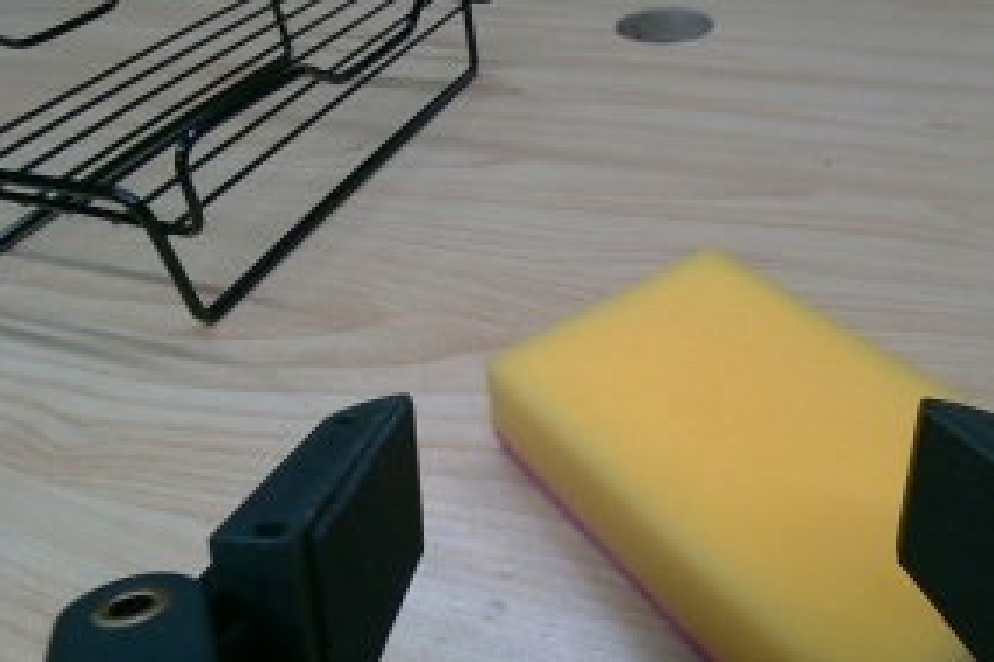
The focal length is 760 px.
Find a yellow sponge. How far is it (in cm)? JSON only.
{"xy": [705, 415], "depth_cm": 15.5}
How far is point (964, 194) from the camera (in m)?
0.262
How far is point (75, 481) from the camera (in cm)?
19.2
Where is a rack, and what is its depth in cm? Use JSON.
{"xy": [194, 78], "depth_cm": 37.0}
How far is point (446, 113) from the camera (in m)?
0.329
